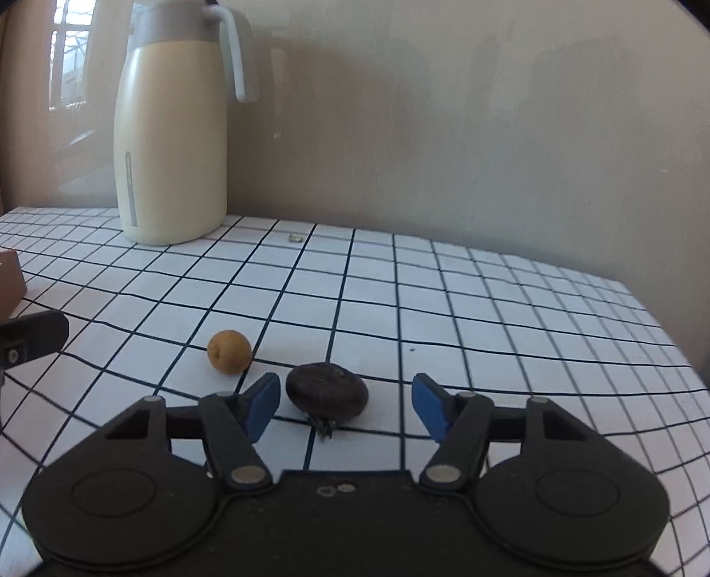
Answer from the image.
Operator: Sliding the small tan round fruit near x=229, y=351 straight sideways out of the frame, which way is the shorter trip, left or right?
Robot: left
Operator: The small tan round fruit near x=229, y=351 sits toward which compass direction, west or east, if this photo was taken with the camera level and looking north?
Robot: west
